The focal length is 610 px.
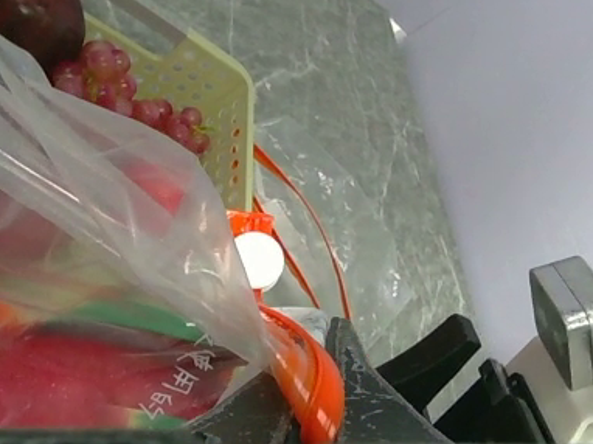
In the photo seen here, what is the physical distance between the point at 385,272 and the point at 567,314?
0.458 metres

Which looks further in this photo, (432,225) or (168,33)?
(432,225)

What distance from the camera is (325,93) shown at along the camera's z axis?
749 millimetres

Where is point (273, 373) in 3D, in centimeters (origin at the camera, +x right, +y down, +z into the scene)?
(-0.4, 2.7, 10.8)

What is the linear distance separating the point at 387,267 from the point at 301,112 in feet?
0.657

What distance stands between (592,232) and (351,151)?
1.128 feet

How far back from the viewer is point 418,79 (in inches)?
39.56

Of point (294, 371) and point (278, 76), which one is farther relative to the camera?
point (278, 76)

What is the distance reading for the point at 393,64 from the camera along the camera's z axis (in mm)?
938

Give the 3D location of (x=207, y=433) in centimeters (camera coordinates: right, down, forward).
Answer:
(-1.2, 2.8, 8.0)

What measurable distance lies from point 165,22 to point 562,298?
343mm

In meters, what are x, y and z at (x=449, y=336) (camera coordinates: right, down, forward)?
(0.072, 0.054, 0.279)

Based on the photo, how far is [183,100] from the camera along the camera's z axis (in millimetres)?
512

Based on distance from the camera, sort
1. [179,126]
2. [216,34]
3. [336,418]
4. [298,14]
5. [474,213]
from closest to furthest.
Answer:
[336,418] < [179,126] < [216,34] < [298,14] < [474,213]

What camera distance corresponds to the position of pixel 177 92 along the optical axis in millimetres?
506

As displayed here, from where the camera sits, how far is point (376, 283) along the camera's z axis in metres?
0.654

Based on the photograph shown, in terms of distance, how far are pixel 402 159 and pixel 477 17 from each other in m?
0.286

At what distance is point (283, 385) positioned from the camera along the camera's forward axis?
3.98 inches

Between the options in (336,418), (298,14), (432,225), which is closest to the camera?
(336,418)

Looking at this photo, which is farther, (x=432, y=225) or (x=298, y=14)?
(x=432, y=225)

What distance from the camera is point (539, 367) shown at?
0.836ft

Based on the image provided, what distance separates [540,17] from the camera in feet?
2.849

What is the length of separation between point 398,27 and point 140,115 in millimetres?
680
